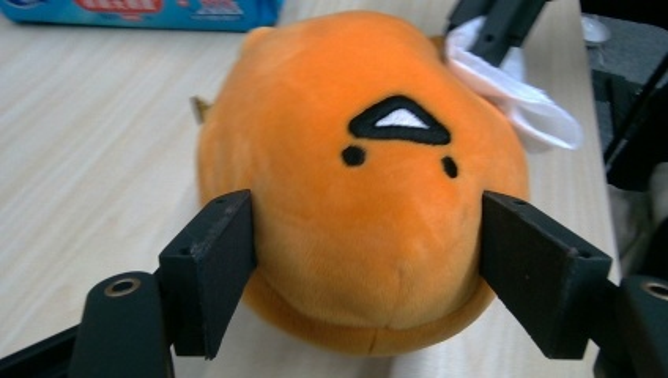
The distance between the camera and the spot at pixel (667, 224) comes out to 0.288 m.
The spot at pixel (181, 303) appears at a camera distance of 0.065 m.
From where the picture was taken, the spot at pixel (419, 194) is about 0.085 m away.
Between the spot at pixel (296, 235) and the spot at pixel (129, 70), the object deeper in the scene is the spot at pixel (129, 70).
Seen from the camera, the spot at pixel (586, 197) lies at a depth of 0.196 m.
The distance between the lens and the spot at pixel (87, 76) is 0.232 m.
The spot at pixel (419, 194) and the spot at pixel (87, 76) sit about 0.253 m from each other.
